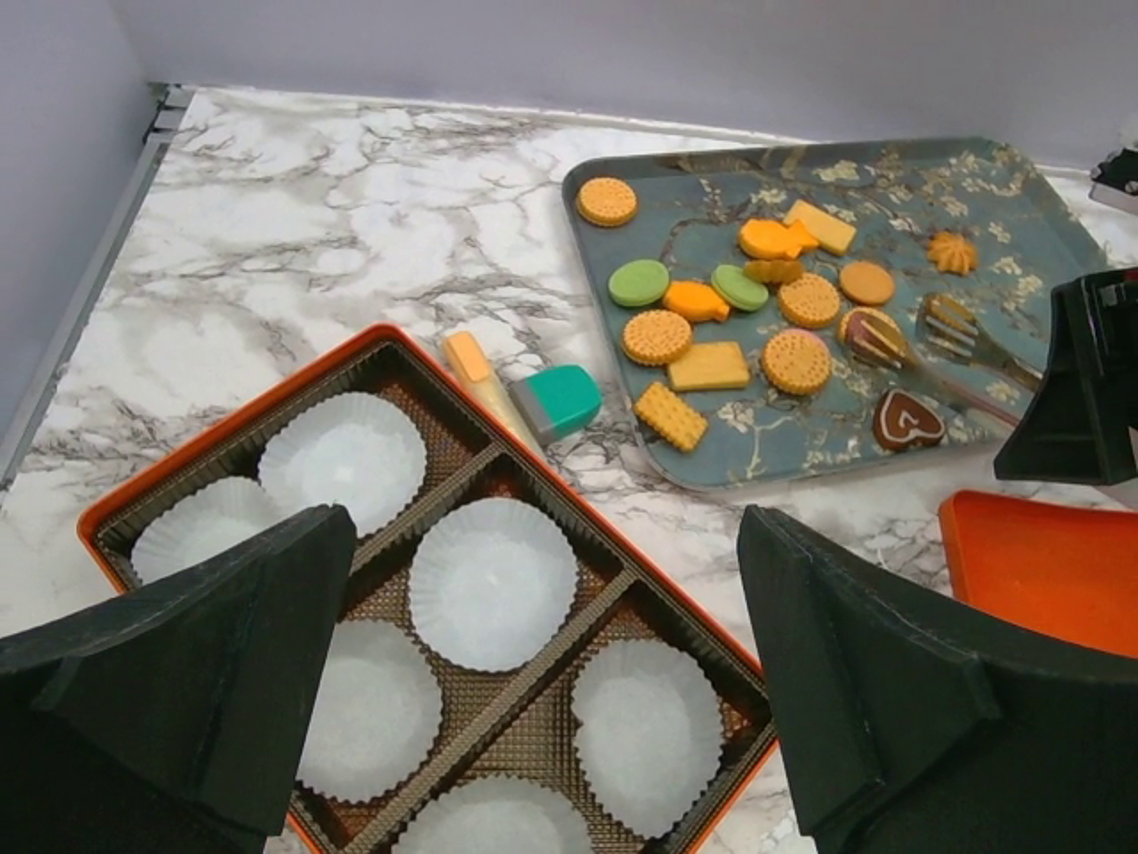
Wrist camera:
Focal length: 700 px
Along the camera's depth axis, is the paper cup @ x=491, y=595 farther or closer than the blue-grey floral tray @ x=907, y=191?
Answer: closer
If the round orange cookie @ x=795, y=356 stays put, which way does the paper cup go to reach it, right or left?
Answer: right
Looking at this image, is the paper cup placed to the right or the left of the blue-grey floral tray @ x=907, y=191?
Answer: left
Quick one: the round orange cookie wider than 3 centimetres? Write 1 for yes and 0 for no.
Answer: 1
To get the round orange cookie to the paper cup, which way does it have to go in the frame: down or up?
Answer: down
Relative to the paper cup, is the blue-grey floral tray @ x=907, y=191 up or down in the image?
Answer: up
